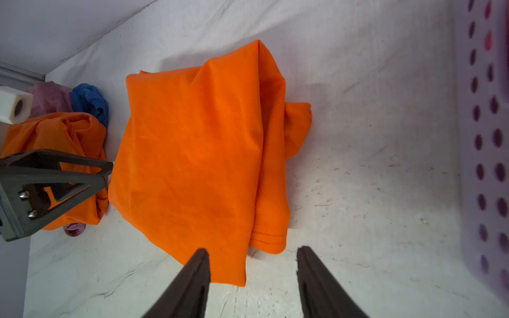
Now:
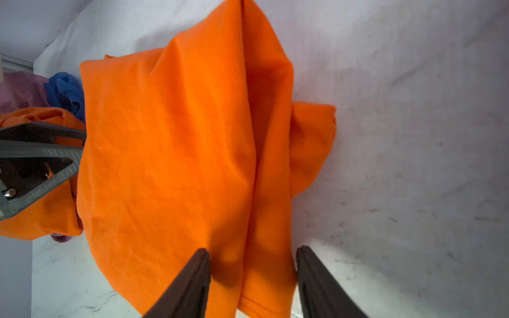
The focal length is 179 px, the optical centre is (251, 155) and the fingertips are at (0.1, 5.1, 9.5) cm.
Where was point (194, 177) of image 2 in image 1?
[219, 153]
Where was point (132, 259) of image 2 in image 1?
[170, 216]
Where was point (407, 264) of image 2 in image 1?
[356, 199]
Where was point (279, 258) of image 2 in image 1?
[278, 202]
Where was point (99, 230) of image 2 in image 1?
[138, 200]
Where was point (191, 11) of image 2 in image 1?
[210, 41]
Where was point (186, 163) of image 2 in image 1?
[214, 143]
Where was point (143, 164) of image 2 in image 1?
[179, 147]
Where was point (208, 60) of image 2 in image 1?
[237, 76]
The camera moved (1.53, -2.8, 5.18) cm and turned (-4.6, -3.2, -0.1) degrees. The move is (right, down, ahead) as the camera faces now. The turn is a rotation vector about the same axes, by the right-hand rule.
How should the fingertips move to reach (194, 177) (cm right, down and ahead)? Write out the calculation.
Same point in image 1: (219, 153)
Lens distortion: small
Without the rotation = (219, 153) rotated by (4.6, 3.2, 0.1) degrees = (229, 139)
Disparity in y = 139 - 177 = -38 px
Pixels from centre = 139 - 155 = -16 px
Depth = (focal length * move down - pixels from centre * move ahead) / disparity = (179 * (-2.8) - (-16) * 5.18) / (-38) = (-501.2 - (-82.88)) / (-38) = -418.32 / (-38) = 11.0 cm
Right of the camera = (x - centre x) * depth / focal length = (194 - 251) * 11.0 / 179 = -3.5 cm
Down from the camera = (y - centre y) * depth / focal length = (177 - 155) * 11.0 / 179 = 1.4 cm
Offset = (right, down, depth) - fingertips = (-3.5, 1.4, 11.0) - (0.1, 5.1, 9.5) = (-3.6, -3.7, 1.5) cm
Between the fingers? no
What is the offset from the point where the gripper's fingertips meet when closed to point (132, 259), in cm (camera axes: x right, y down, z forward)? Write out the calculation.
Same point in image 1: (170, 216)
Lens distortion: small
Without the rotation = (170, 216) rotated by (4.6, 3.2, 0.1) degrees = (183, 199)
Disparity in y = 199 - 259 = -60 px
Pixels from centre = 199 - 155 = 44 px
Depth = (focal length * move down - pixels from centre * move ahead) / disparity = (179 * (-2.8) - 44 * 5.18) / (-60) = (-501.2 - 227.92) / (-60) = -729.12 / (-60) = 12.2 cm
Right of the camera ≈ -8.1 cm
Down from the camera ≈ 6.7 cm
Offset = (right, down, depth) - fingertips = (-8.1, 6.7, 12.2) - (0.1, 5.1, 9.5) = (-8.2, 1.6, 2.7) cm
Between the fingers? no
